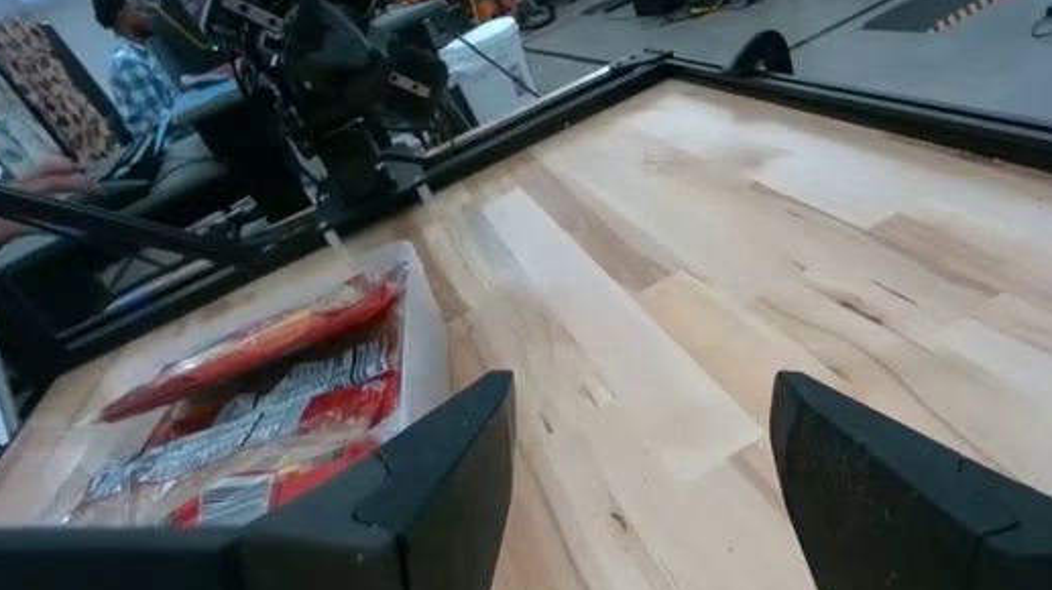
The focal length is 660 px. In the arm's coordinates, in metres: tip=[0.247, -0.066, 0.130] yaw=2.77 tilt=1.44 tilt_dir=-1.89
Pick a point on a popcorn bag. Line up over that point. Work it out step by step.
Popcorn bag: pixel (279, 405)
Going straight down, the gripper lands: below the image
Gap right in the image: about -0.212 m
Gap up in the image: about 0.186 m
Image right, in the arm's axes = (cos(yaw), sin(yaw)) = (cos(2.77), sin(2.77)) = (-0.932, 0.363)
Image up, in the arm's axes = (-sin(yaw), cos(yaw)) = (-0.363, -0.932)
Move = gap right * image right + gap up * image up = -0.212 * (-0.932, 0.363) + 0.186 * (-0.363, -0.932) = (0.130, -0.250) m
Goal = tip + move = (0.247, -0.066) + (0.130, -0.250) = (0.377, -0.316) m
Distance to move = sqrt(0.130^2 + (-0.250)^2) = 0.282 m
Lined up already (within 0.02 m)? 0.282 >= 0.02, so no
